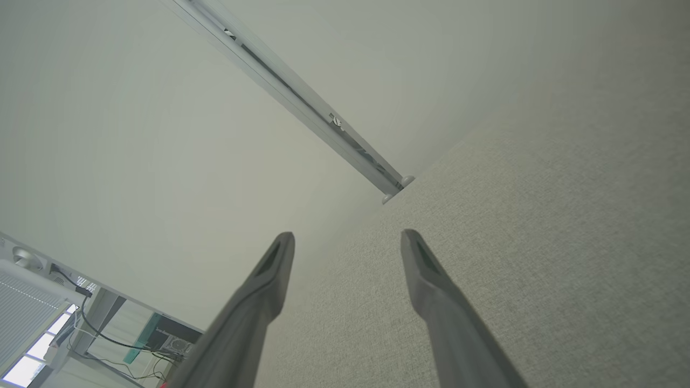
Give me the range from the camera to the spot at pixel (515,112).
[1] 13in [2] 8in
[1]

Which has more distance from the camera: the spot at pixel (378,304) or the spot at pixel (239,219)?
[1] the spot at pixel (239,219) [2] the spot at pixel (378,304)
[1]

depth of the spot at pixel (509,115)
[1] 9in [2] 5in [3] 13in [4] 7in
[3]

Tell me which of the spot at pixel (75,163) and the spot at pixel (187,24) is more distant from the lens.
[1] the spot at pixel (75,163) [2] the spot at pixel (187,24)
[1]

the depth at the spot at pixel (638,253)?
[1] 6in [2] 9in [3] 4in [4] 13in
[1]

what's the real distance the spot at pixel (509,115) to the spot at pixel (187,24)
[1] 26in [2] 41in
[1]

